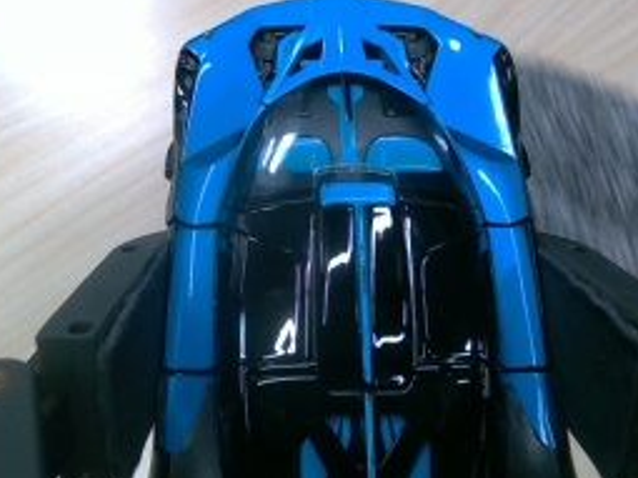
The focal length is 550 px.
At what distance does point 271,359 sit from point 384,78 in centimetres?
5.1

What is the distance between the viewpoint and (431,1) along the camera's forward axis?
1.073 feet

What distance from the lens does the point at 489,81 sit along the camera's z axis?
0.093 meters

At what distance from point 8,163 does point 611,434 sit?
0.251 meters

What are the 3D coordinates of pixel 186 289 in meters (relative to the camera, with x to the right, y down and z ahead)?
(-0.020, 0.008, 0.082)

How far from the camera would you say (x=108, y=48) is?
0.283 meters

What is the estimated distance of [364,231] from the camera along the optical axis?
78mm

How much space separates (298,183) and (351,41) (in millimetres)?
31

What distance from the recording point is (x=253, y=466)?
70 millimetres

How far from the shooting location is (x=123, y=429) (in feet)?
0.224

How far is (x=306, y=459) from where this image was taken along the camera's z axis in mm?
70

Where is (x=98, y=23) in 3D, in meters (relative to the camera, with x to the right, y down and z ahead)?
(-0.122, -0.119, 0.292)

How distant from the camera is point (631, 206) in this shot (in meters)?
0.153

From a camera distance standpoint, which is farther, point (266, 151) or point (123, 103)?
point (123, 103)

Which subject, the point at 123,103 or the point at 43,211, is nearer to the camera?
the point at 43,211

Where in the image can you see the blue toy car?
(354,259)

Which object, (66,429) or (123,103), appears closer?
(66,429)
